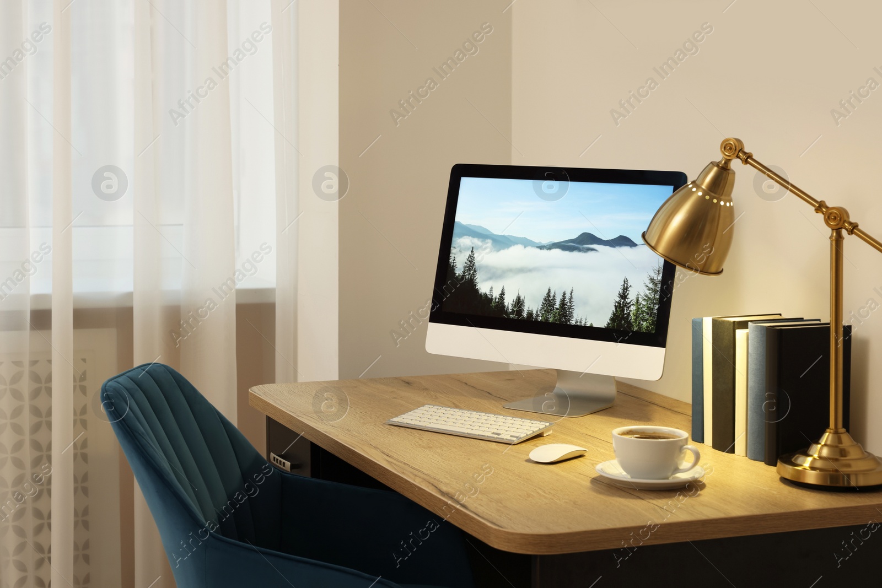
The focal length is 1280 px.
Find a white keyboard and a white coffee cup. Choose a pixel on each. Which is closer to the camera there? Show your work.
White keyboard: at (471, 424), depth ≈ 213.4 cm
White coffee cup: at (652, 451), depth ≈ 180.5 cm
Comparison: 180.5 < 213.4
Closer: white coffee cup
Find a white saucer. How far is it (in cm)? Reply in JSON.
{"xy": [646, 484], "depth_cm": 180.3}
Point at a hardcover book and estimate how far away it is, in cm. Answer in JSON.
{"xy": [761, 382], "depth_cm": 193.0}
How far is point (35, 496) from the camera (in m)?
2.872
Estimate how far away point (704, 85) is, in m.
2.342
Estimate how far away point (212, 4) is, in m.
2.913
